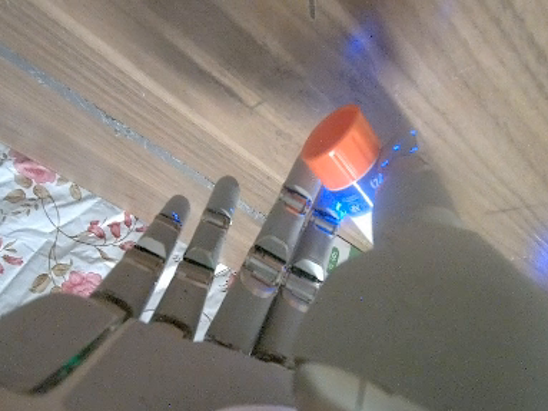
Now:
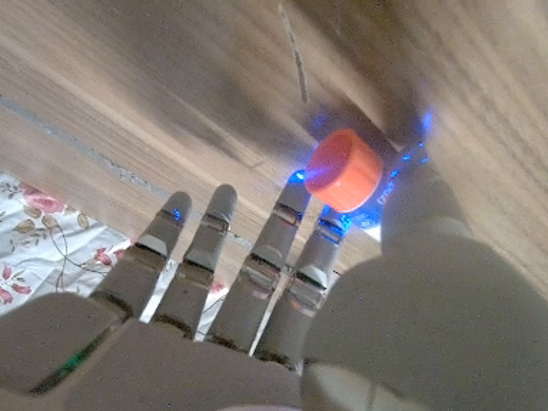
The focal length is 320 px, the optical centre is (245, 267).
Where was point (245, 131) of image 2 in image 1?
[248, 60]
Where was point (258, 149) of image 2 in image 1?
[259, 84]
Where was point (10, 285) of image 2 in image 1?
[1, 256]
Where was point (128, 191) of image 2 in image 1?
[123, 150]
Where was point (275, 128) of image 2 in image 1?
[279, 54]
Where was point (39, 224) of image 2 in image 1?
[30, 194]
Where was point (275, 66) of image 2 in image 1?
out of view
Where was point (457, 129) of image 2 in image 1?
[470, 38]
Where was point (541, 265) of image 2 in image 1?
[545, 204]
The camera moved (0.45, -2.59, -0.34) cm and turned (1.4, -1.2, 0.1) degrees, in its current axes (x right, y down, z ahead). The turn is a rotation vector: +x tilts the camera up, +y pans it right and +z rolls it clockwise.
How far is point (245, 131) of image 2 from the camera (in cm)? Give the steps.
Match in image 1: (248, 60)
Lens distortion: small, but non-square pixels can throw off triangulation
Depth ≈ 16.5 cm
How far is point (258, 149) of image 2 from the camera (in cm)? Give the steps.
Match in image 1: (259, 84)
Lens distortion: small, but non-square pixels can throw off triangulation
Depth ≈ 17.5 cm
